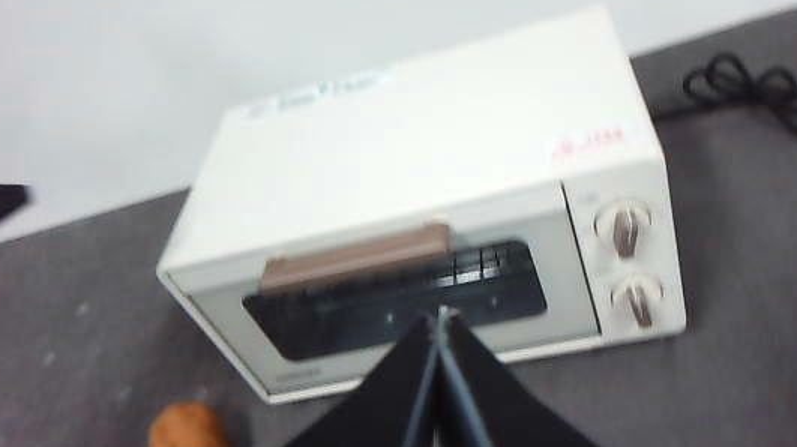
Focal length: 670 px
The depth of the oven @ (418, 215) is 44.5 cm.
To center on the oven @ (418, 215), the arm must translate left.
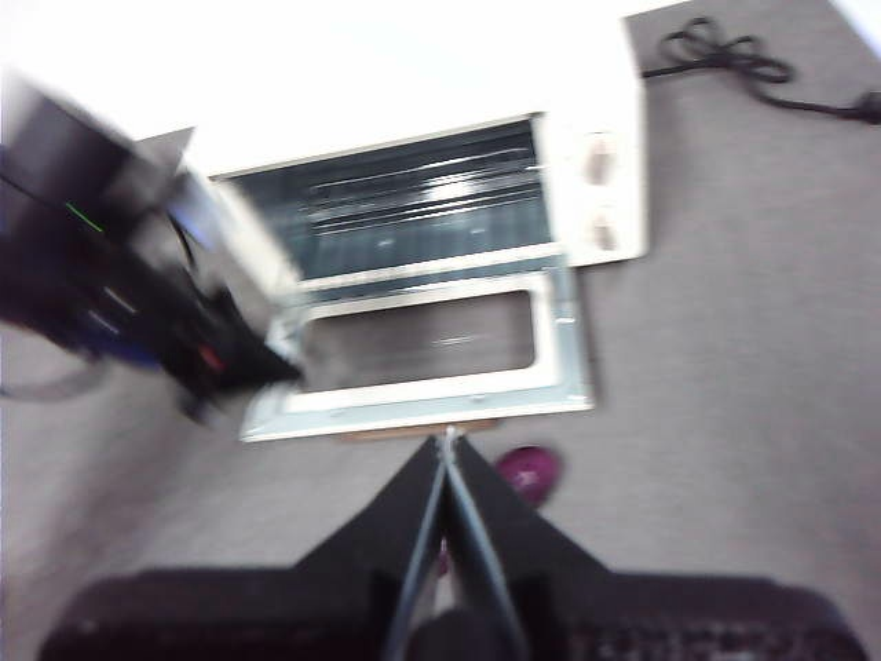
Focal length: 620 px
The depth of the oven @ (604, 165) is 47.1 cm.
To center on the oven @ (604, 165), the arm must translate right.
